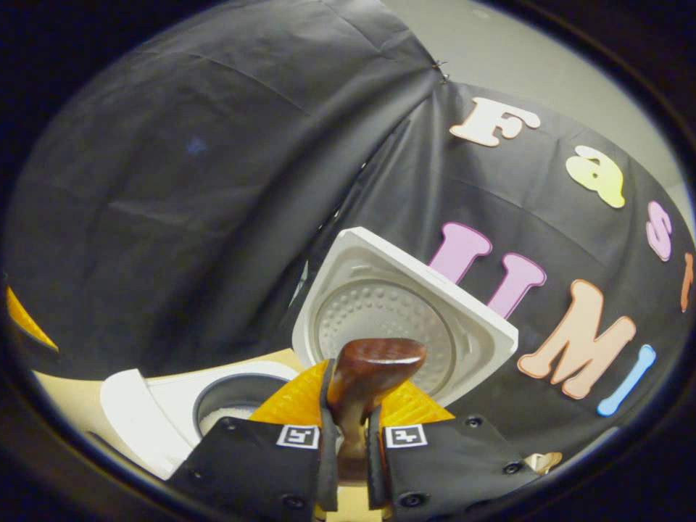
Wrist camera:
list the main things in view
gripper, shiny brown object, white appliance with raised lid, black cloth, colorful letters, tan surface
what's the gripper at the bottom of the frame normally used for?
It's used to grasp and hold objects.
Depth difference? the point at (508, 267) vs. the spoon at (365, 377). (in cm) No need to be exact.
39 cm
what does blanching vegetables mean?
briefly boiling, then cooling in ice water
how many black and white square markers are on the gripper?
two
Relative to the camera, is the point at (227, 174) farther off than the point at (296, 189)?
no
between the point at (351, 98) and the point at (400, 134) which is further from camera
the point at (400, 134)
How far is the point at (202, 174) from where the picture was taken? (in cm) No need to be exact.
42 cm
